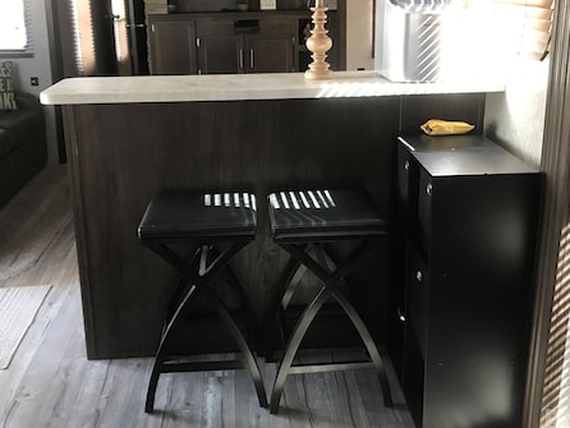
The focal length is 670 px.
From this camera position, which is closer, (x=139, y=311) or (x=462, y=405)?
(x=462, y=405)

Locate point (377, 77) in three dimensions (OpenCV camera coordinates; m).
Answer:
(0.34, -0.51, 2.46)

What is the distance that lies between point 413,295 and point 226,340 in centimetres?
80

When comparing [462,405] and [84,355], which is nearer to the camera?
[462,405]

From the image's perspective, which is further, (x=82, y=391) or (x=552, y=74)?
(x=82, y=391)

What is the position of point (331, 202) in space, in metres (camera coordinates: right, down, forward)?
(0.15, -0.04, 2.22)

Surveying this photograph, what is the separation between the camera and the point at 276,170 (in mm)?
2427

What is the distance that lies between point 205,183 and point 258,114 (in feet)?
1.06

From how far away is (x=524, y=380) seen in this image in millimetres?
2057

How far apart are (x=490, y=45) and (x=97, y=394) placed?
5.96ft

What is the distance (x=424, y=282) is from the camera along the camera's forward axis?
2.01m

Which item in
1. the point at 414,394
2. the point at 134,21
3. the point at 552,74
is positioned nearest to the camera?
the point at 552,74

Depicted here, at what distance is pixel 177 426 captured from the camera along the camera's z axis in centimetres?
221

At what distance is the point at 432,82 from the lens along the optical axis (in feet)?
7.41

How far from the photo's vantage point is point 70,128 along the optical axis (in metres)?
2.31

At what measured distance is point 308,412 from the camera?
228 cm

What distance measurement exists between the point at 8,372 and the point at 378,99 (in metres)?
1.70

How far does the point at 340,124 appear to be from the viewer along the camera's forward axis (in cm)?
238

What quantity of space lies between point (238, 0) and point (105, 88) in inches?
141

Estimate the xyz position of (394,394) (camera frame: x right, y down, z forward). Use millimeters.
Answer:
(381, 628, 2378)

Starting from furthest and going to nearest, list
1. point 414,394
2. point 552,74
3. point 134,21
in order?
point 134,21 > point 414,394 > point 552,74

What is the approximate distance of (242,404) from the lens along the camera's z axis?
2.32 metres

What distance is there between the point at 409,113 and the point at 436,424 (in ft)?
3.43
